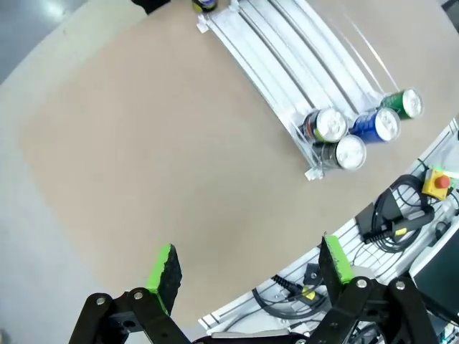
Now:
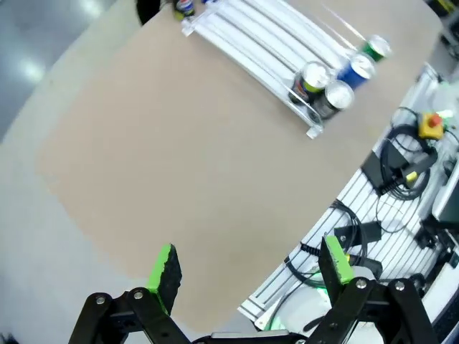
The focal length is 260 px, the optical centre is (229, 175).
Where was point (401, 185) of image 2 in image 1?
[387, 238]
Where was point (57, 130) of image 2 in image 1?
[46, 107]
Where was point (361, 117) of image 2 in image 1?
[367, 168]
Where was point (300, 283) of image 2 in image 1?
[259, 308]
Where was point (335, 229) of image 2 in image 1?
[308, 264]
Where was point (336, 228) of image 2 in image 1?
[310, 264]
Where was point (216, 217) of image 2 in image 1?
[188, 237]
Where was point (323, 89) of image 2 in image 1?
[333, 143]
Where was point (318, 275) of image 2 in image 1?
[279, 304]
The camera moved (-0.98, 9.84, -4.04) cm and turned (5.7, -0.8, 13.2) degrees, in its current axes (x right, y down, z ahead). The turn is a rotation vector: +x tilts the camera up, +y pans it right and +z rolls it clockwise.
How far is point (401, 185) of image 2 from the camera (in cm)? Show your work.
Match in image 1: (387, 238)
Lens distortion: too large to triangulate
Estimated depth ≈ 66.0 cm
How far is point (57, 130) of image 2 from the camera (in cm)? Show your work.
Match in image 1: (46, 107)
Lens distortion: too large to triangulate
Estimated depth ≈ 52.1 cm
